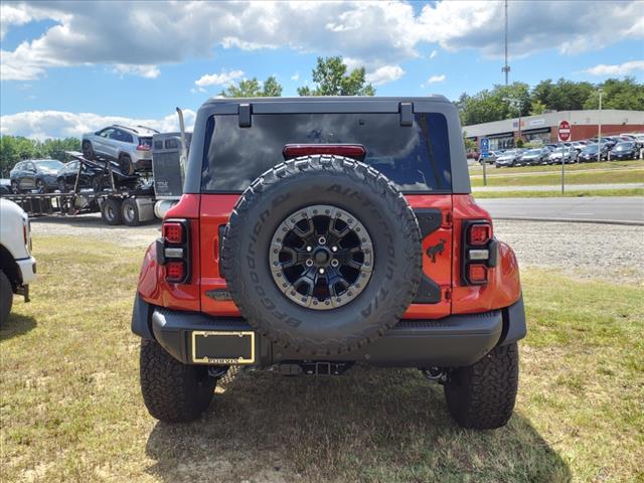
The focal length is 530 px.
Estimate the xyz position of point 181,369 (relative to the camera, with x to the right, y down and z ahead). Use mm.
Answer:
(-804, 735, 3010)

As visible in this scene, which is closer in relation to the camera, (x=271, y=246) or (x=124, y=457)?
(x=271, y=246)

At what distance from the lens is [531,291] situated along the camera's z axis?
6207 mm

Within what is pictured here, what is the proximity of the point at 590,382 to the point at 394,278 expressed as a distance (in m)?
2.21

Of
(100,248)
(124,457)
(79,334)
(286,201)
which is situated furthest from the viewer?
(100,248)

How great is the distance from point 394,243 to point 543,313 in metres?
3.53

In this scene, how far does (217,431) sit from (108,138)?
1602 centimetres

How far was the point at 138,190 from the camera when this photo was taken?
56.3ft

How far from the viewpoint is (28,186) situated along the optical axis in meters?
22.3

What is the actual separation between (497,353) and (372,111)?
1.50 m

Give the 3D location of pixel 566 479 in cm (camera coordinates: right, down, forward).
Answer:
(120, 117, 259)

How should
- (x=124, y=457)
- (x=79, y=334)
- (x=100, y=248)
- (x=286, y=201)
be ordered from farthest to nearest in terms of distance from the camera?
1. (x=100, y=248)
2. (x=79, y=334)
3. (x=124, y=457)
4. (x=286, y=201)

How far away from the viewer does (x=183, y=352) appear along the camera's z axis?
8.64 ft

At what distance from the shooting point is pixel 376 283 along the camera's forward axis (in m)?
2.35

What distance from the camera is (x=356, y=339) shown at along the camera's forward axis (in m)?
2.34

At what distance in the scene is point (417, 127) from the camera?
9.31 feet

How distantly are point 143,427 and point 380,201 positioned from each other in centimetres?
206

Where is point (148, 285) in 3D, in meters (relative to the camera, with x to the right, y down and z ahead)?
(-0.94, 0.24, 2.86)

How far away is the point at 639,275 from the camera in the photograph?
7.03 m

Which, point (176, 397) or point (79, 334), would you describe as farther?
point (79, 334)

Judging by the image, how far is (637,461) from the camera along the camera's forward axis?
2.72m

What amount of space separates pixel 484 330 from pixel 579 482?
0.87 meters

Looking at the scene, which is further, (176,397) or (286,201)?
(176,397)
